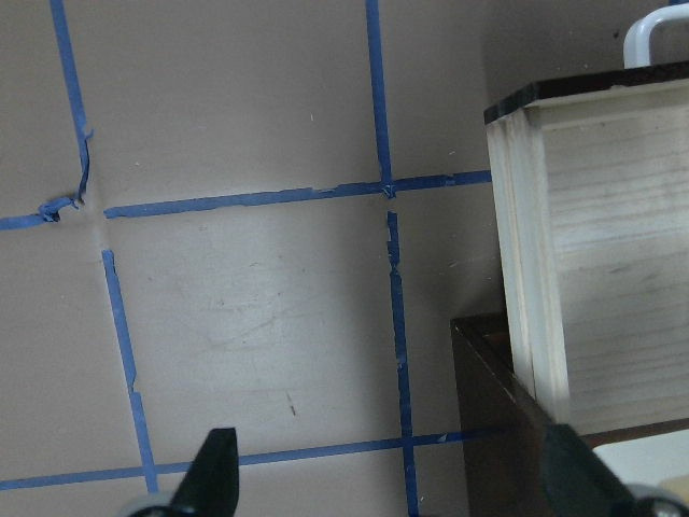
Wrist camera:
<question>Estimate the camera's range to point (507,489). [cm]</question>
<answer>Close to 34.8 cm.</answer>
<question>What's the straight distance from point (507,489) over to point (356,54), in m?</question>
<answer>Straight line: 0.344 m.</answer>
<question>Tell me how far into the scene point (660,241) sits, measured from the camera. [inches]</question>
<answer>12.4 in, roughly.</answer>
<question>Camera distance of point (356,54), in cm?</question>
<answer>The camera is 39.8 cm from point (356,54).</answer>
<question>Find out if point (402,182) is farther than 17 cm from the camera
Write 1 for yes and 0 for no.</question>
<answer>1</answer>
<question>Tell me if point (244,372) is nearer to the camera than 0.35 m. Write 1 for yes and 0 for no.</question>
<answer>0</answer>
